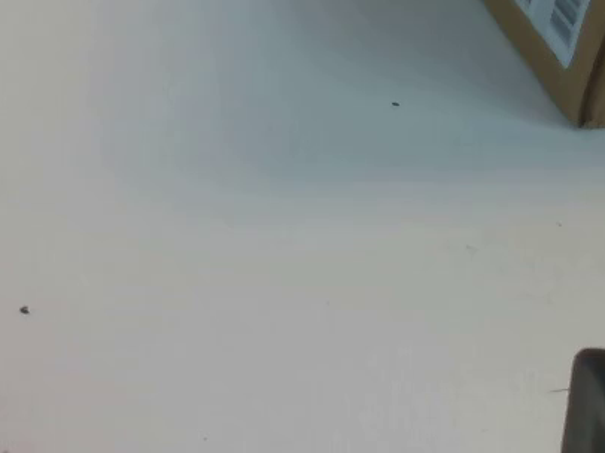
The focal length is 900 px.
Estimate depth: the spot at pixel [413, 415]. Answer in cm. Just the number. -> 25.5
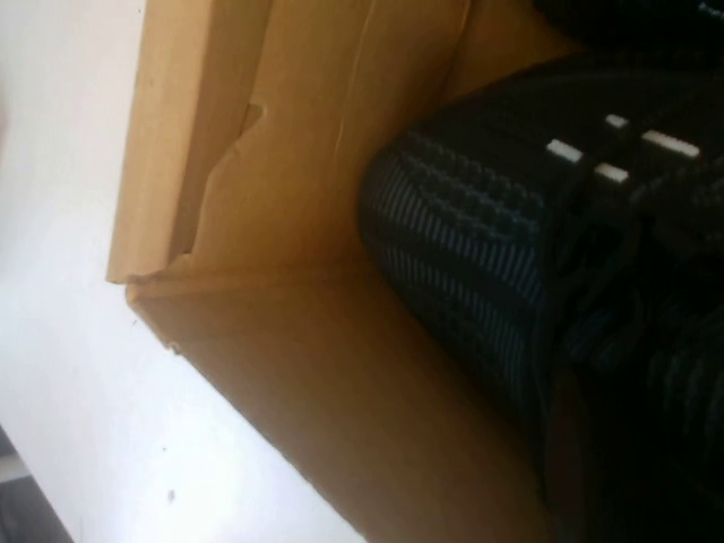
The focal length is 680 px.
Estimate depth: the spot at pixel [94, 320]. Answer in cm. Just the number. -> 50.5
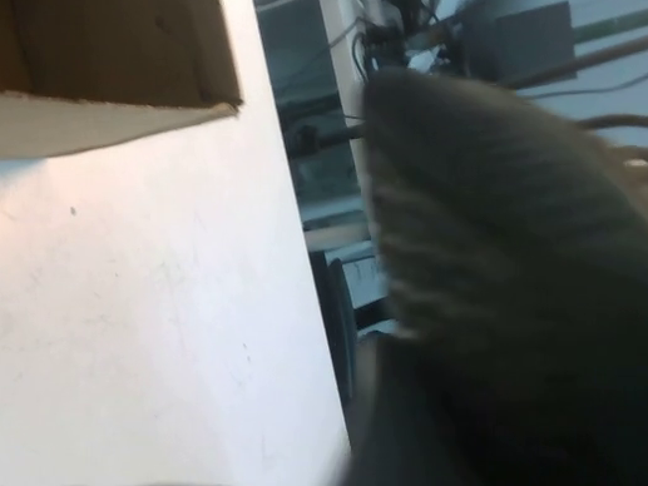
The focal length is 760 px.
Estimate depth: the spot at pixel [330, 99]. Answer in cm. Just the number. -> 171.0
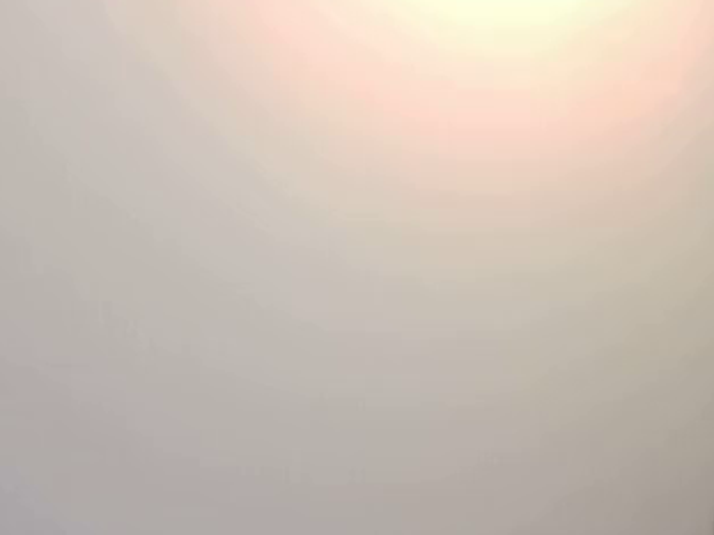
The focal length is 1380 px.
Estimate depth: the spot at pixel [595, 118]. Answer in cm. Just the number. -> 88.8
